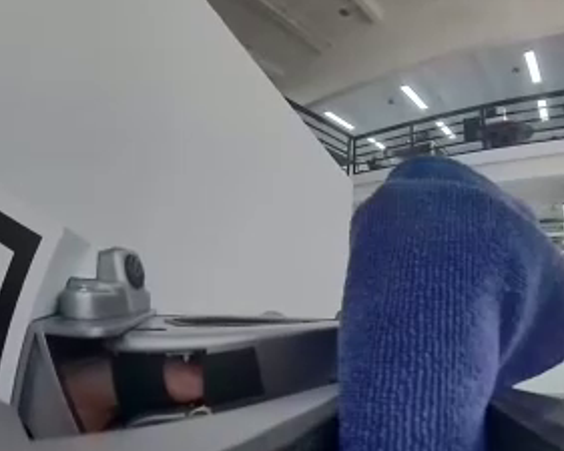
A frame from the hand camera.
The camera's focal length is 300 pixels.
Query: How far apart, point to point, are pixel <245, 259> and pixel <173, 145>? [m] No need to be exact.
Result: Roughly 0.89m.
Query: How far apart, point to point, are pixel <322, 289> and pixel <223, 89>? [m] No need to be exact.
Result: Roughly 1.82m.
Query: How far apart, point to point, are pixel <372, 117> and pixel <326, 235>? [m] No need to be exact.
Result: Roughly 6.59m.
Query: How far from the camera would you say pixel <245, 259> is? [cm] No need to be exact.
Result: Pixel <245, 259> sits about 228cm away.
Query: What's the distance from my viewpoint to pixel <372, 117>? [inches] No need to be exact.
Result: That's 324in.
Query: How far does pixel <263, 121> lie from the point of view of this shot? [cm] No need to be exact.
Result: It's 248cm away.
